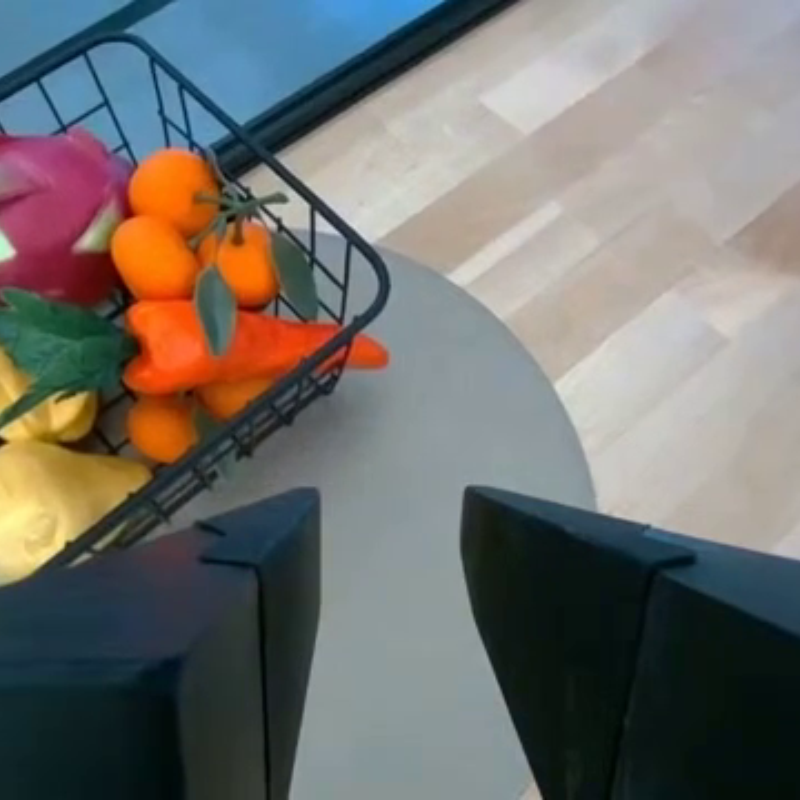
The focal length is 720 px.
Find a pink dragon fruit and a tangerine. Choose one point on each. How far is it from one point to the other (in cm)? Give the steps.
Pink dragon fruit: at (16, 232), depth ~ 31.1 cm
Tangerine: at (174, 178), depth ~ 33.4 cm
Offset across the image ~ 7.1 cm
Depth offset = 33.4 - 31.1 = 2.3 cm
Straight-line distance = sqrt(offset across the image**2 + depth offset**2) = sqrt(7.1**2 + 2.3**2) = 7.5 cm
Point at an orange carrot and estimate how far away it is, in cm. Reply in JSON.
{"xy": [174, 365], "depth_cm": 30.2}
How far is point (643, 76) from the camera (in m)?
0.504
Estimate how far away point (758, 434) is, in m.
0.397
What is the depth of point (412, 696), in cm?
35.2
